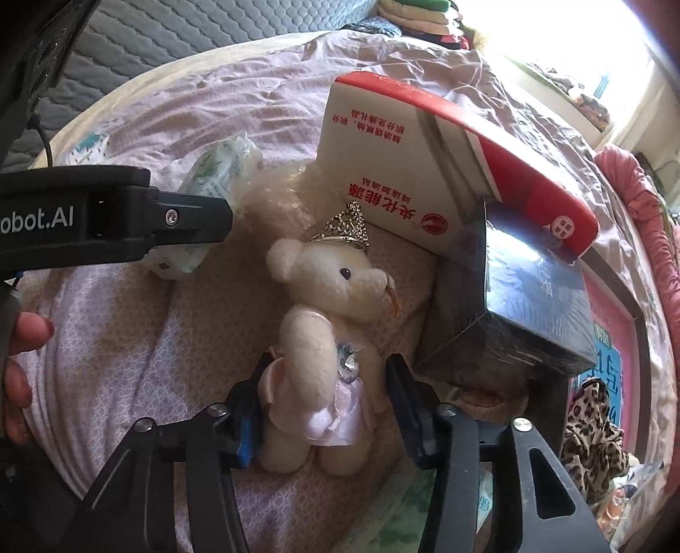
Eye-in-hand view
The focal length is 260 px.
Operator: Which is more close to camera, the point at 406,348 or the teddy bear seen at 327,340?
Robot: The teddy bear seen at 327,340, by the look of it.
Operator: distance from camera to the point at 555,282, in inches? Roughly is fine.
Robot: Roughly 3 inches.
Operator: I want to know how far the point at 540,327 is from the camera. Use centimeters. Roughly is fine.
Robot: I'd say 8 centimeters.
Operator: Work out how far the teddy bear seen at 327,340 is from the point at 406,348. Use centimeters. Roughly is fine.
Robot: Looks like 6 centimeters.
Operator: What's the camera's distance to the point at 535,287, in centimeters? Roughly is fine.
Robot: 9 centimeters.
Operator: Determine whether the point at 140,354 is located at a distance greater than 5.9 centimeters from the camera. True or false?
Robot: true
